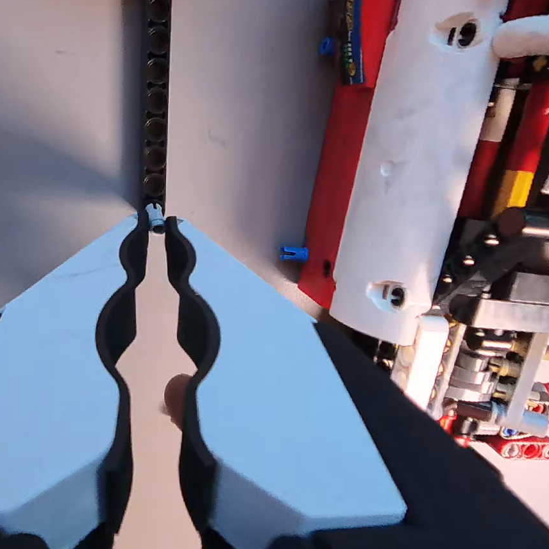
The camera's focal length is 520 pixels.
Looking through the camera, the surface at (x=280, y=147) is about 0.17 m away.
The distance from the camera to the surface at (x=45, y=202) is 0.15 m.
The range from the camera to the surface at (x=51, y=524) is 0.06 m.
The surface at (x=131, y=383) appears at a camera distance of 0.17 m.
